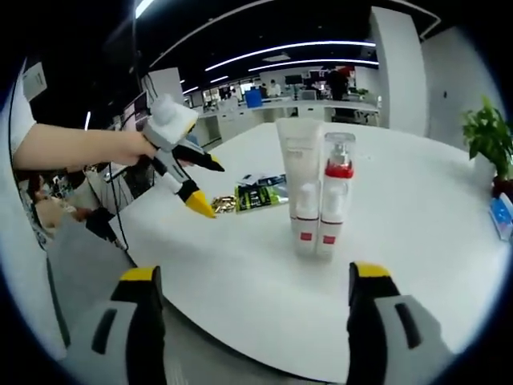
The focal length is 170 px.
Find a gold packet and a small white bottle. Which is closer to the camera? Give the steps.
Gold packet: at (223, 204), depth ~ 38.8 cm
Small white bottle: at (307, 206), depth ~ 18.3 cm
Compare the depths: 18.3 < 38.8
Answer: small white bottle
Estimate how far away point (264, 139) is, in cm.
78.8
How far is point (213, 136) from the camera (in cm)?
361.6
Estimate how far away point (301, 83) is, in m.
4.007
